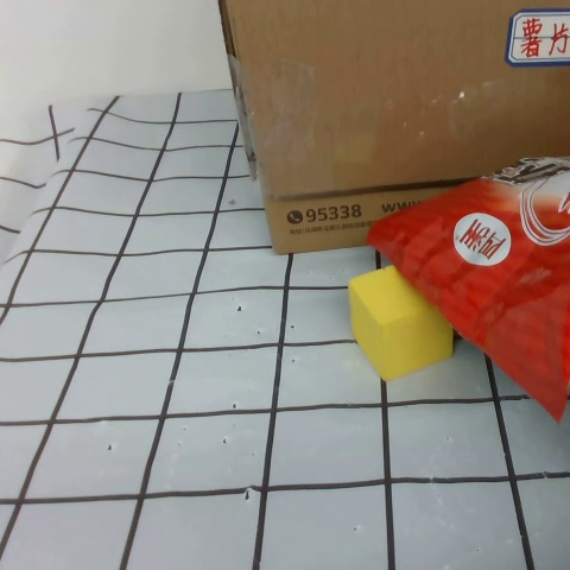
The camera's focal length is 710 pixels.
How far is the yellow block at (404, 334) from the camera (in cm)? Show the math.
Actual span ≈ 4.6 cm
Endpoints: (379, 270), (418, 370)
Span in pixels = √((418 − 379)² + (370 − 270)²) = 107 px
Distance from the camera = focal length × actual span / span in pixels = 710 × 4.6 / 107 = 30.5 cm
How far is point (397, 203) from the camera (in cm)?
37.0
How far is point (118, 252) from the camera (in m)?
0.40
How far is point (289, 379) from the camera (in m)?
0.31
